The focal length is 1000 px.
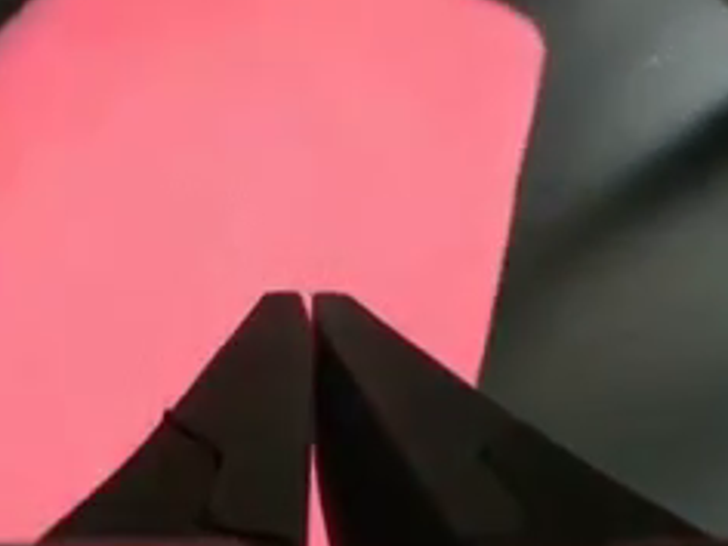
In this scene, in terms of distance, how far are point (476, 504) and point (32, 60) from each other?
18.3cm

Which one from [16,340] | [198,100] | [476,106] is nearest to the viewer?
[16,340]

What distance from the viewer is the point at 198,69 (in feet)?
0.808

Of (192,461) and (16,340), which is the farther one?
(16,340)

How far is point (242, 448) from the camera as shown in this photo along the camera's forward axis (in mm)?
71

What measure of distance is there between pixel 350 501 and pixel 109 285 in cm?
13.1

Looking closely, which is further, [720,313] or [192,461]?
[720,313]

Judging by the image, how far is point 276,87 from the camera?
262mm

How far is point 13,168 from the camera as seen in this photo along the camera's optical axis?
202 millimetres

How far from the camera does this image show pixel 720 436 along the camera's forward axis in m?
0.334

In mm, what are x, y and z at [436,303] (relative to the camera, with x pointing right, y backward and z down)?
(18, -273, 8)

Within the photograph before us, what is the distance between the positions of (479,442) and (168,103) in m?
0.179

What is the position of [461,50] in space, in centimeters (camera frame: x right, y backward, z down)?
(3.0, -32.5, -7.2)

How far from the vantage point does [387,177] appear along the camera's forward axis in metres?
0.278

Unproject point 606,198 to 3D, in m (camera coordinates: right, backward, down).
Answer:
(0.079, -0.346, -0.026)

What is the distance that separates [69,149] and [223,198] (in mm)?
40

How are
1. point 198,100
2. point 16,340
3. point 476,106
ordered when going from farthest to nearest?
point 476,106 > point 198,100 > point 16,340

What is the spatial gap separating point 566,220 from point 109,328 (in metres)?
0.172

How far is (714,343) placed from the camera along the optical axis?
0.351 metres

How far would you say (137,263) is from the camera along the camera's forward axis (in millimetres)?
214

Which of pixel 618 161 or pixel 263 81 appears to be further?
pixel 618 161

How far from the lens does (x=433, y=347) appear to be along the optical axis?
26.6 centimetres
